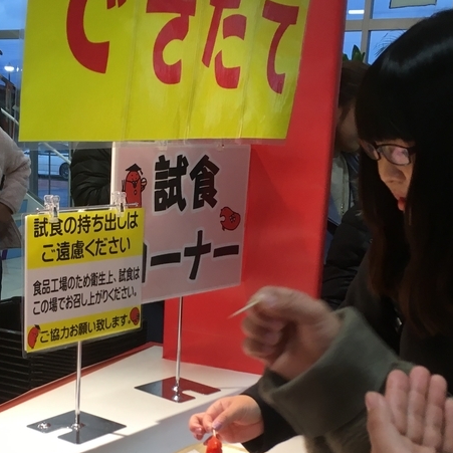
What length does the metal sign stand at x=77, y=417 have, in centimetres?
35.4 cm

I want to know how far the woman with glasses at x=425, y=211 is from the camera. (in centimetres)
143.8 cm

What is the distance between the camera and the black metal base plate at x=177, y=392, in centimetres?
185.8 cm

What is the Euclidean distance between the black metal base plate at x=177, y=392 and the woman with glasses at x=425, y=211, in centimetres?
57.9 cm

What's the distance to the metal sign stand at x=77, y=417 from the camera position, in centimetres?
165.3 cm

